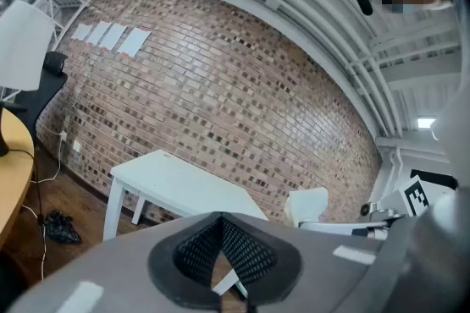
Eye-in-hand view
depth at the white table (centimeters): 56.3
